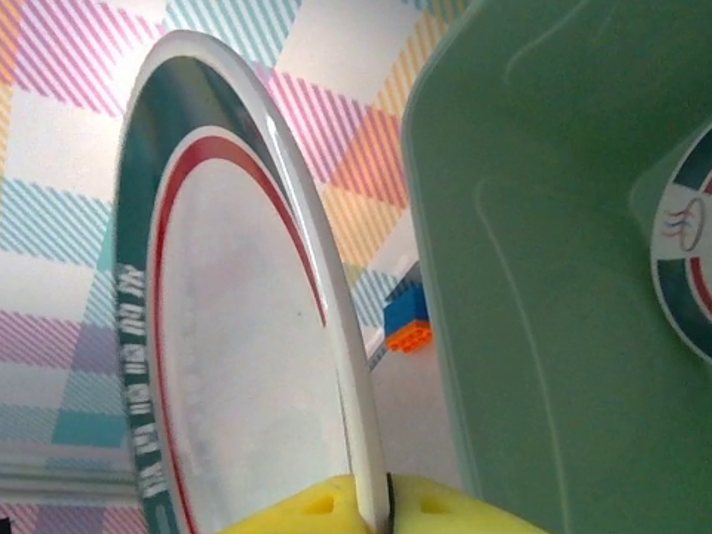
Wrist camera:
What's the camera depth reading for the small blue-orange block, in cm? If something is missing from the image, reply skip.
Around 62.5 cm
